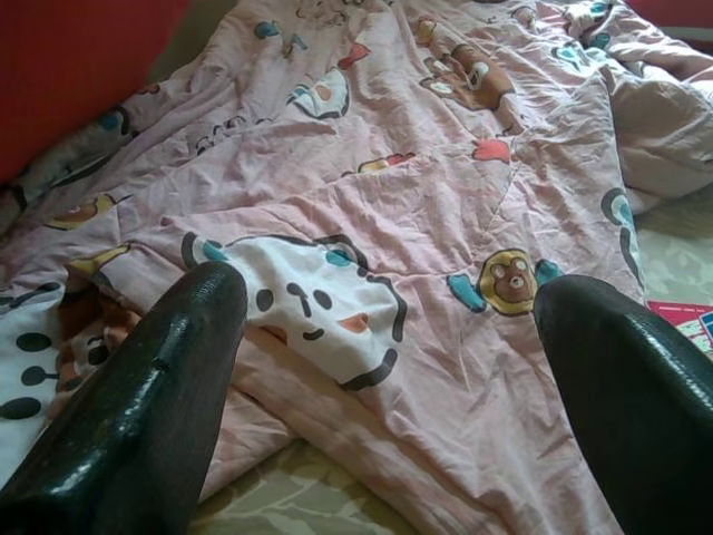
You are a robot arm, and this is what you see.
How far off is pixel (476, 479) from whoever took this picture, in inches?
13.2
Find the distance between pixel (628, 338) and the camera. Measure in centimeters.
7.0
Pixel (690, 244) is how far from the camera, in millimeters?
571
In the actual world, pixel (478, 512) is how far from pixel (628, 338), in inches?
12.1
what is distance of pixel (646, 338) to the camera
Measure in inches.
2.7
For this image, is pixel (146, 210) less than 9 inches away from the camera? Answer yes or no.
no
